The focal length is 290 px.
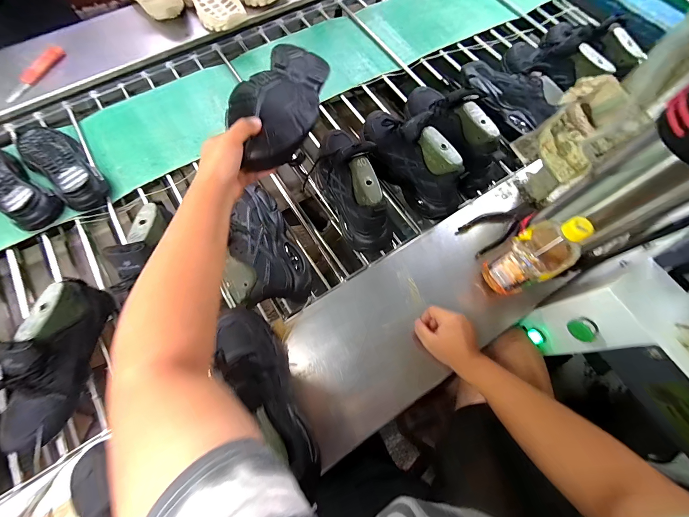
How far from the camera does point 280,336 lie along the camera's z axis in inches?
20.86

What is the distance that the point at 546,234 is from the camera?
474mm

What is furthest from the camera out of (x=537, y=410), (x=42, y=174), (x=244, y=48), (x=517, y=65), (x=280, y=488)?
(x=244, y=48)

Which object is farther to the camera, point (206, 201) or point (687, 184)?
point (687, 184)

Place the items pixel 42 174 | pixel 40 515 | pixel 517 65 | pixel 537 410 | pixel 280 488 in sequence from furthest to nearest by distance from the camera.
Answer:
pixel 517 65 → pixel 42 174 → pixel 40 515 → pixel 537 410 → pixel 280 488

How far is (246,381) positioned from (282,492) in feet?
0.747

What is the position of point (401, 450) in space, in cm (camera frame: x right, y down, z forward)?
(22.2, 74.9, 114.0)

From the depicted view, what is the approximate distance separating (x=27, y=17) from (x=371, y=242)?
138.8cm

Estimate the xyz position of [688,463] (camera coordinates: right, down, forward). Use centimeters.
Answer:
(52.9, 31.5, 44.9)

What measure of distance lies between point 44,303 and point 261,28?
0.949 metres

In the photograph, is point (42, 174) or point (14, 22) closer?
point (42, 174)

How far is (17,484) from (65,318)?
287 millimetres

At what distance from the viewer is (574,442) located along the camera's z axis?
0.364 metres

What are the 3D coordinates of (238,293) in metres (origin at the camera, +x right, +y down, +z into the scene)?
(-0.187, 0.062, 0.517)

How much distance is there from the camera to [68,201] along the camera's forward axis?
66.8cm

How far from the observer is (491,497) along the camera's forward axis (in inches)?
22.58

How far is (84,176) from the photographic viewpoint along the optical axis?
0.661 m

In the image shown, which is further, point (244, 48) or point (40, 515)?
point (244, 48)

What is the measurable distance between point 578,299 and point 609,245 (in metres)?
0.238

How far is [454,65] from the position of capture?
0.878 meters

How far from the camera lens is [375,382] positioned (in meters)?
0.508

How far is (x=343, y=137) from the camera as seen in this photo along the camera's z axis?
659 mm

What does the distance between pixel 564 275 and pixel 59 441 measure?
3.164ft
